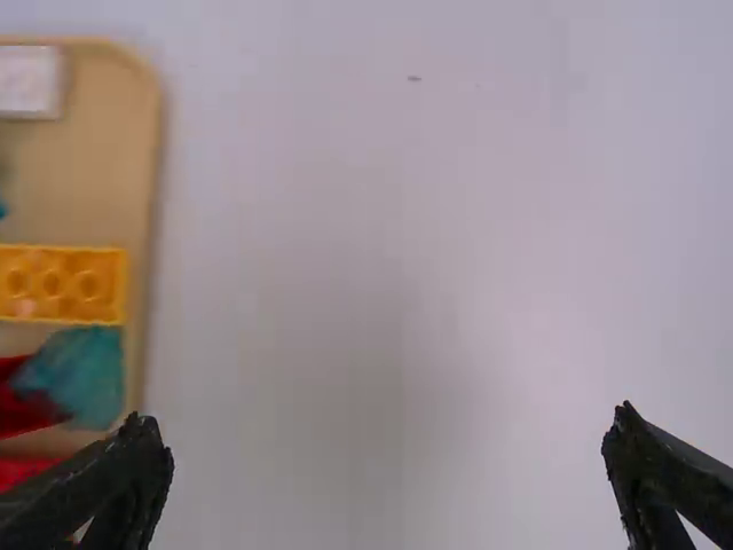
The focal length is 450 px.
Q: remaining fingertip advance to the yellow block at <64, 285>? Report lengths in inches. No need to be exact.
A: roughly 4 inches
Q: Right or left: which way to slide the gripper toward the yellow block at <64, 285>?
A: left
